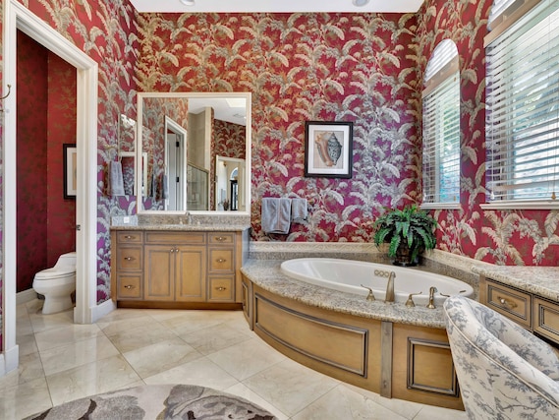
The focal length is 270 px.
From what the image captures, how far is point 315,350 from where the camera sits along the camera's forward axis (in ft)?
5.65

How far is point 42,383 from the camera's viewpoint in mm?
1596

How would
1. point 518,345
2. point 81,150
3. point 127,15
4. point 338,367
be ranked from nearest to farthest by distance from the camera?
point 518,345, point 338,367, point 81,150, point 127,15

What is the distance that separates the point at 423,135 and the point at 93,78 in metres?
3.15

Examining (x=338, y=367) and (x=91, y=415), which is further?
(x=338, y=367)

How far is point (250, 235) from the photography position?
301 cm

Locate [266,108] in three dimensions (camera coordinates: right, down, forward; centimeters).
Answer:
(-14, -110, 297)

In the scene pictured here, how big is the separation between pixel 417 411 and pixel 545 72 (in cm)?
194

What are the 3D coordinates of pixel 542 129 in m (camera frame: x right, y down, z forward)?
(1.47, -0.45, 1.52)

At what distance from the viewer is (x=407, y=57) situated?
9.47 ft

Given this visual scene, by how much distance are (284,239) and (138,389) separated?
1.81m

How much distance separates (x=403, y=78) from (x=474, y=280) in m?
2.11

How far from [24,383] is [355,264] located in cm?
249

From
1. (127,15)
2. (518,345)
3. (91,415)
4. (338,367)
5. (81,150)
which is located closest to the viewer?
(518,345)

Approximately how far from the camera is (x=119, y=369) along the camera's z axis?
1738 millimetres

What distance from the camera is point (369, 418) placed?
135 centimetres

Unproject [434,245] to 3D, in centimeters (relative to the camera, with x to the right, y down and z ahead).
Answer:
(142, 32, 250)

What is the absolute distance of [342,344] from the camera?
1.61m

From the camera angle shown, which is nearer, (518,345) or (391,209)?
(518,345)

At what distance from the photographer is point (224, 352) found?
194 centimetres

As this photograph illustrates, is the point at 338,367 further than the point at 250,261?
No

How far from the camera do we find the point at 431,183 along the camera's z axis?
269cm

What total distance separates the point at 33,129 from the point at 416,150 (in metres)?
4.08
